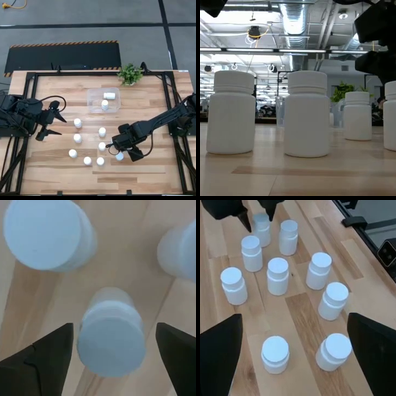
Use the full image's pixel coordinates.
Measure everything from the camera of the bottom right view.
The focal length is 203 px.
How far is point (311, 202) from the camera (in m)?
0.576
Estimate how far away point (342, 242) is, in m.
0.485
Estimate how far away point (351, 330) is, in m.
0.102
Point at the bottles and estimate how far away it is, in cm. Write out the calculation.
Pixel: (277, 275)
Opposite edges: (267, 276), (288, 276)
Size in the image = 288 - 267 = 21 px
Real size ≈ 3.8 cm
Distance from the camera = focal length · real size / size in the image = 203 · 3.8 / 21 = 36.7 cm
